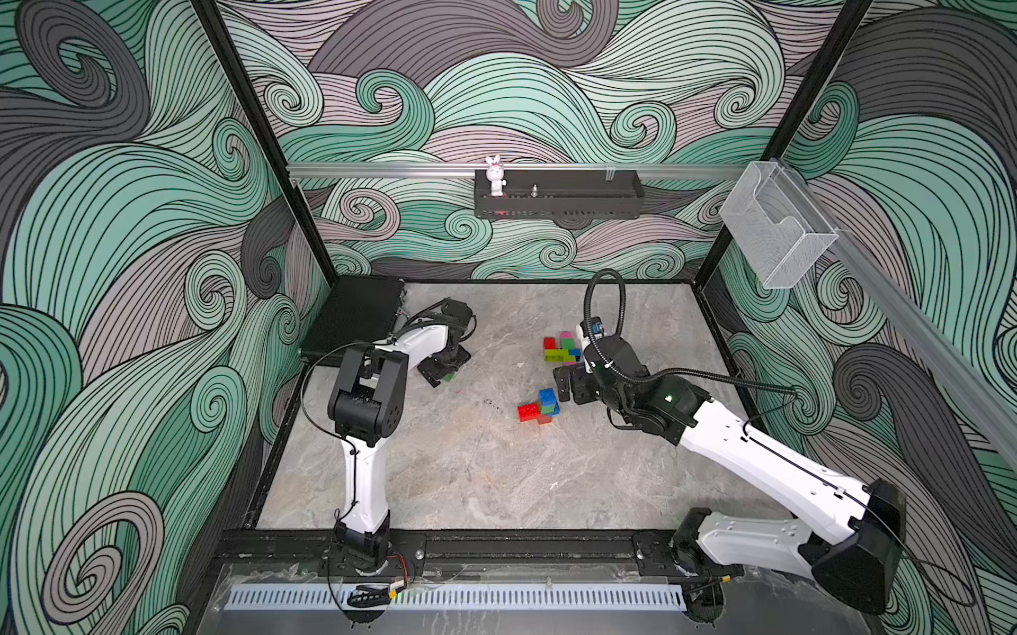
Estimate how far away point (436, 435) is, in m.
0.91
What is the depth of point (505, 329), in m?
1.12
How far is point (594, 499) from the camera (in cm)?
81.8
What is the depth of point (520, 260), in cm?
122.0
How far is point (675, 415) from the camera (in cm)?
49.7
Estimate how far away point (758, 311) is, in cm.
101.2
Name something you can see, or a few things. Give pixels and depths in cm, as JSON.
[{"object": "blue lego brick", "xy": [547, 395], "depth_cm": 85.0}, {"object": "red long lego brick", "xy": [529, 411], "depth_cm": 88.6}, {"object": "black base rail", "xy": [607, 552], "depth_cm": 76.4}]
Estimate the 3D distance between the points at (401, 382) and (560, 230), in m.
0.75
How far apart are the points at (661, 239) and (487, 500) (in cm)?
88.7
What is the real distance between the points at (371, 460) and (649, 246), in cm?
97.9
